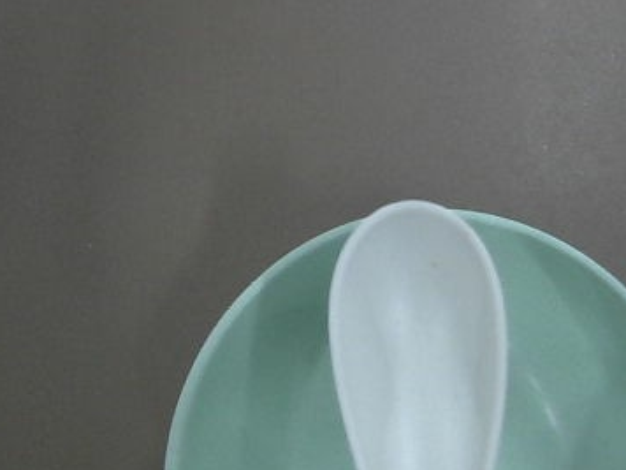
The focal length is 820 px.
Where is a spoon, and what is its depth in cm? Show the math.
Position in the image: (417, 312)
Edge pixels: (342, 410), (502, 410)
Apparent size = 502 - 342 = 160 px
Physical size ~ 3.4 cm
Distance = focal length * physical size / apparent size = 820 * 3.4 / 160 = 17.4 cm
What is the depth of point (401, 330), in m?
0.182
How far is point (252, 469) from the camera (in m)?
0.223
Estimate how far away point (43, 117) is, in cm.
29.1
